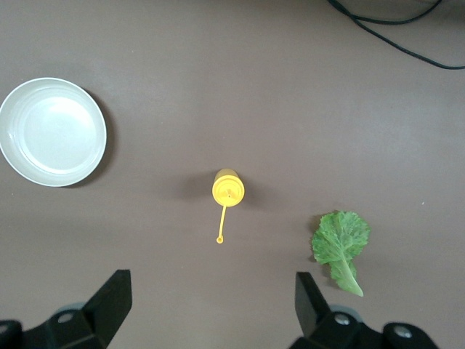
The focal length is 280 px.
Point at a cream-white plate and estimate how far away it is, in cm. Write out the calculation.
Position in the image: (52, 123)
Opposite edges: (53, 78), (53, 186)
Apparent span = 186 - 78 = 108 px
Physical span ≈ 20.0 cm
Distance = focal length · physical span / apparent span = 280 · 20.0 / 108 = 51.9 cm
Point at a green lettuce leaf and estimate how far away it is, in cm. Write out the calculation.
Position in the image: (339, 239)
Opposite edges: (335, 280), (343, 211)
Apparent span = √((343 - 335)² + (280 - 211)²) = 69 px
Physical span ≈ 14.2 cm
Distance = focal length · physical span / apparent span = 280 · 14.2 / 69 = 57.6 cm
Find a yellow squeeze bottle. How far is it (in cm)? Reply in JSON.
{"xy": [228, 190], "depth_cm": 40.7}
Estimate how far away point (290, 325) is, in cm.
59.9
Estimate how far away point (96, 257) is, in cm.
57.0
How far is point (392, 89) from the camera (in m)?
0.548
